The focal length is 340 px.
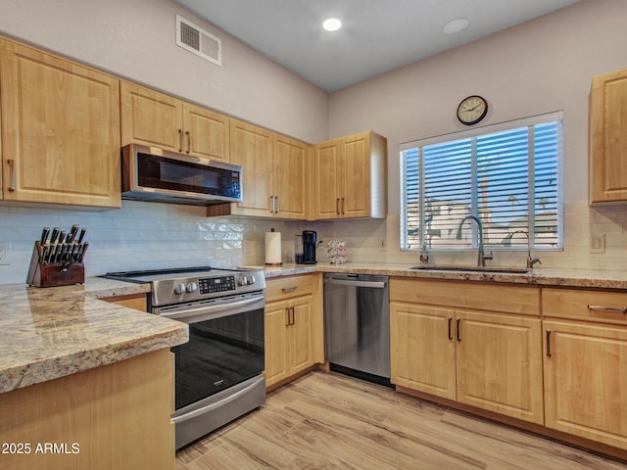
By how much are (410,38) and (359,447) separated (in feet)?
9.93

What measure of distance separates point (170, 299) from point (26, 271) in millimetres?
874

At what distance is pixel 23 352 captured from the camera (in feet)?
2.13

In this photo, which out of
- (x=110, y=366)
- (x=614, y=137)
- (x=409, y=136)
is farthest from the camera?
(x=409, y=136)

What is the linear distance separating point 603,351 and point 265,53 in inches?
128

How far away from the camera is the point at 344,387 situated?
2.68 metres

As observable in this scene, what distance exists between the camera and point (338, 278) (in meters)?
2.88

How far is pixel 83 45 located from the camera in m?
1.95

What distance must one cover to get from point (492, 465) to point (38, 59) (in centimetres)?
315

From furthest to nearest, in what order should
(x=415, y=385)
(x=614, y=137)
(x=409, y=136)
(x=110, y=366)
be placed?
(x=409, y=136) → (x=415, y=385) → (x=614, y=137) → (x=110, y=366)

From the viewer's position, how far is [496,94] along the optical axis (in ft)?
9.04

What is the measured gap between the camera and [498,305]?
212cm

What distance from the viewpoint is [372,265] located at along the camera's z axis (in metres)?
2.99

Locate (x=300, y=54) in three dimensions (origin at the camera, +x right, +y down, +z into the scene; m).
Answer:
(-0.12, -1.64, 3.05)

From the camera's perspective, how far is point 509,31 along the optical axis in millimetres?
2672

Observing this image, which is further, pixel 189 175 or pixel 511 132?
pixel 511 132

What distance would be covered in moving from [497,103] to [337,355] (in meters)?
2.48

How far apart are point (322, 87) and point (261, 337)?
2727mm

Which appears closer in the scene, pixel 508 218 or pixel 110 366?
pixel 110 366

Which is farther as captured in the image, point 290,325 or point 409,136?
point 409,136

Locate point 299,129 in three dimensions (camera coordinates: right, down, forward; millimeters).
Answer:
(-144, -1071, 3428)

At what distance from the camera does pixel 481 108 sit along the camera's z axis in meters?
2.81

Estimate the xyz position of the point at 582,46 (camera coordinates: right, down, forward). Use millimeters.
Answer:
(1911, -1340, 2395)
